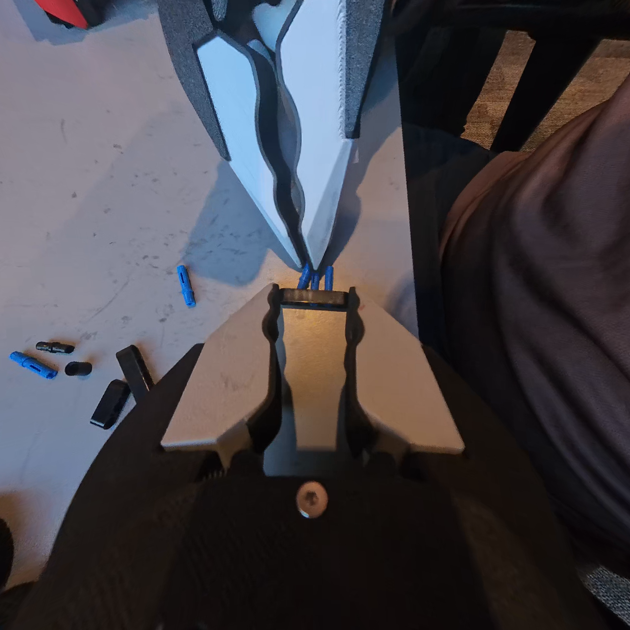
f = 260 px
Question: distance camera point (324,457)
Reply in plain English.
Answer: It's about 0.134 m away.

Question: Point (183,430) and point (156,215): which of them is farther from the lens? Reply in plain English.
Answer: Looks like point (156,215).

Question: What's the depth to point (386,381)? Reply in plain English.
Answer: It's 0.079 m away.

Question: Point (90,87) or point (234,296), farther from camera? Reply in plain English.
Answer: Probably point (90,87).

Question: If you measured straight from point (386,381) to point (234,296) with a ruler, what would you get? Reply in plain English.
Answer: 0.106 m or so.

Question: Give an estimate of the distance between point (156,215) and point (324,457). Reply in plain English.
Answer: Somewhere around 0.173 m.

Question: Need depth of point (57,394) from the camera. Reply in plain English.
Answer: Approximately 0.139 m.

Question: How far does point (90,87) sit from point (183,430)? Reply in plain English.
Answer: About 0.257 m, straight-line.

